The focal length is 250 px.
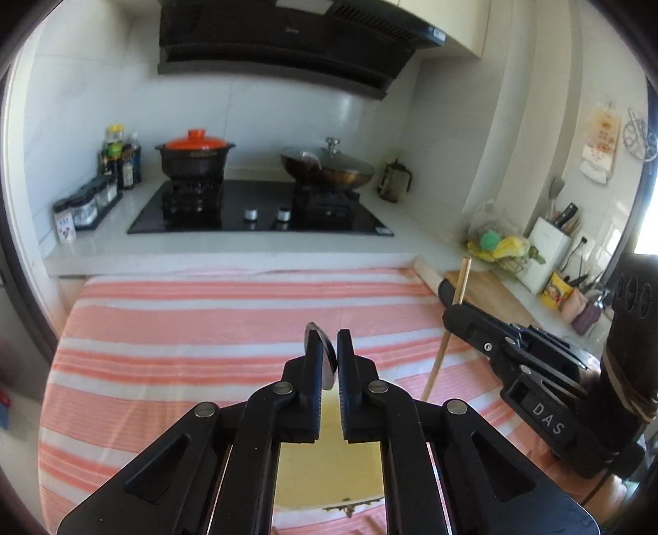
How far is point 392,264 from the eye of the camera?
68.8 cm

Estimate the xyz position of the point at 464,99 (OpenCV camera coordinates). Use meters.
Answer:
(0.513, -0.644, 0.682)

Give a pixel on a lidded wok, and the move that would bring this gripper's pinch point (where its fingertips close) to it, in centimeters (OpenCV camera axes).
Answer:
[329,166], offset (0.7, -32.6, 52.6)

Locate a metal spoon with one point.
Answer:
[328,365]

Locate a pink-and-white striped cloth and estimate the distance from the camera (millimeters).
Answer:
(205,329), 399 millimeters

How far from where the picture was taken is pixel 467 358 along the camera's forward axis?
470 millimetres

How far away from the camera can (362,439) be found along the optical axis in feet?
0.215

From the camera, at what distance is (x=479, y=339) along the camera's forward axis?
0.426 feet

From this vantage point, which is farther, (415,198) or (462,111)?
(415,198)

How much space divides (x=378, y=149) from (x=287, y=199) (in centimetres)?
56.1

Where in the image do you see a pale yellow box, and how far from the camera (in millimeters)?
(329,469), 254 millimeters

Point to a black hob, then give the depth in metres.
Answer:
(263, 214), 0.683 metres

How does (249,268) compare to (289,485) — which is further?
(249,268)

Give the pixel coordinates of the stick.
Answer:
(460,283)

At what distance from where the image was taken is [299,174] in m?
0.709

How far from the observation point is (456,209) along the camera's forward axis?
2.654 feet

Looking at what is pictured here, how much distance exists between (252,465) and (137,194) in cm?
93.0

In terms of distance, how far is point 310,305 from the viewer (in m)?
0.512

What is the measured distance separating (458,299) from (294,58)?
93.0 centimetres

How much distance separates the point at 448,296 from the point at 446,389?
0.262 metres

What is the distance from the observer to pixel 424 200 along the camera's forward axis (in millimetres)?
960

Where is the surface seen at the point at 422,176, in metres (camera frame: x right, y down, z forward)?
(0.402, -0.402, 0.955)
